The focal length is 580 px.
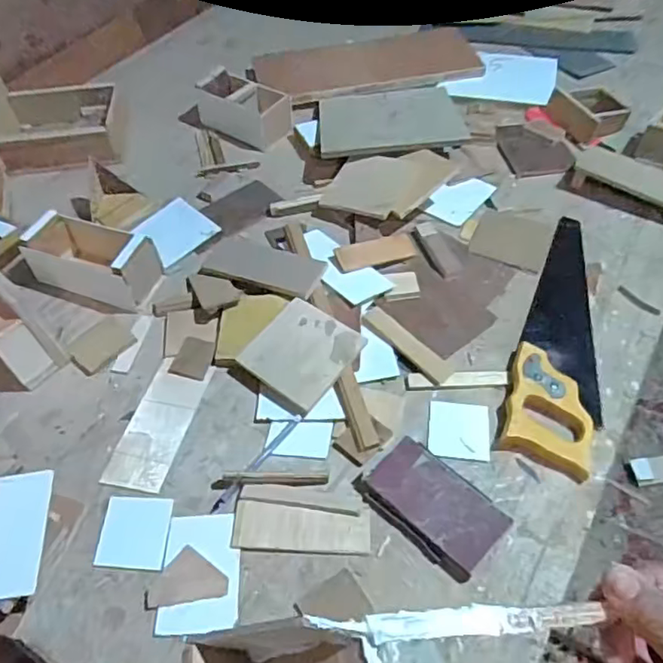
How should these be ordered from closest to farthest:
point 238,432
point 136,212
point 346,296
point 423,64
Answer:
point 238,432 < point 346,296 < point 136,212 < point 423,64

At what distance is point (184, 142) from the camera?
0.997 m

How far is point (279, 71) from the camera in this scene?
111.6cm

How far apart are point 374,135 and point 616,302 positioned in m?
0.445

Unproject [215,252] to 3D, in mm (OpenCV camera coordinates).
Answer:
(-165, -113, 823)

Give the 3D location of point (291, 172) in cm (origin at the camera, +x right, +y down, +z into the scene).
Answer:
(-6.5, -25.8, 93.6)

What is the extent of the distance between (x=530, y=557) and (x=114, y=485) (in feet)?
1.433

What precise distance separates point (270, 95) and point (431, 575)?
31.10 inches

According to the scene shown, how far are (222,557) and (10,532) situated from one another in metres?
0.200

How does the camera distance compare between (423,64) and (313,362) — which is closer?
(313,362)

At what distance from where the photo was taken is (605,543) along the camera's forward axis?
1116mm

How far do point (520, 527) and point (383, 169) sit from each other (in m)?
0.533

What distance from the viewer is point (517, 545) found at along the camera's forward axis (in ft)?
1.879

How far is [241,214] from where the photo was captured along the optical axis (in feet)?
2.872

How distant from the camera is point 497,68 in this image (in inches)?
41.98

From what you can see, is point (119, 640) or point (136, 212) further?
point (136, 212)

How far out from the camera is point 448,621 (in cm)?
25.4

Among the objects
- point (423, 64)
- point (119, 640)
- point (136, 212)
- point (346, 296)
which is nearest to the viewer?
point (119, 640)

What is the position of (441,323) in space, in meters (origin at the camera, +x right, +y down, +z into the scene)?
(0.139, -0.010, 0.731)

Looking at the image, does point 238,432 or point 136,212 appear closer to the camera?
point 238,432

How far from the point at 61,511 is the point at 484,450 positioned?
0.453m

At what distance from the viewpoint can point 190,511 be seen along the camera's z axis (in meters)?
0.605

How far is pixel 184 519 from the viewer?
598 millimetres
